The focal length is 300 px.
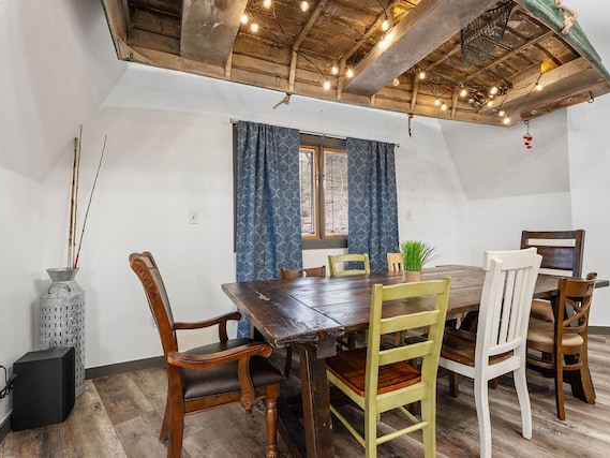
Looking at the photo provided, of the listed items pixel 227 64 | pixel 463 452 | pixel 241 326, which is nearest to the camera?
pixel 463 452

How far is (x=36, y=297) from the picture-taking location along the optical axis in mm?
2109

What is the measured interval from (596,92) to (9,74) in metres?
4.44

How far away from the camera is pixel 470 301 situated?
166 centimetres

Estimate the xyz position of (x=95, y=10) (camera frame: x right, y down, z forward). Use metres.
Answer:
(-1.30, -1.36, 1.81)

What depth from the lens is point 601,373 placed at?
2.48 m

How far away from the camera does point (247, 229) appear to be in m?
2.90

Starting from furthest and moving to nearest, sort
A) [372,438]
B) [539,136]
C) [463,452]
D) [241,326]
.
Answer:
[539,136] > [241,326] > [463,452] > [372,438]

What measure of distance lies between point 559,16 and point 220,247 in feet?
9.92

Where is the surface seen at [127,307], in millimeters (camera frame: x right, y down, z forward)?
(-1528, 671, 2497)

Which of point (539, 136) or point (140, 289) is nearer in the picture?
point (140, 289)

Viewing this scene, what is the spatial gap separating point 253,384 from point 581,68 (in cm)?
360

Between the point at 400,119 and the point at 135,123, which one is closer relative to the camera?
the point at 135,123

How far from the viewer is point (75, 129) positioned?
7.50ft

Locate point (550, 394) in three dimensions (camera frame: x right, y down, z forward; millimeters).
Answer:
(1772, 1194, 2194)

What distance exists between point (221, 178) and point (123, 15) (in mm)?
1395

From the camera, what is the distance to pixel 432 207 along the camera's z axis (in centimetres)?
430

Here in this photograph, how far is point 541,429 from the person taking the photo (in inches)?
70.6

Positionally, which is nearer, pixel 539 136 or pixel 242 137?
pixel 242 137

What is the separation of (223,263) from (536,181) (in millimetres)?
3910

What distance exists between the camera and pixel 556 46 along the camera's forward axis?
8.61 ft

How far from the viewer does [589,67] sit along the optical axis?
2.58 metres

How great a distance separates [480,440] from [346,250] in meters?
2.26
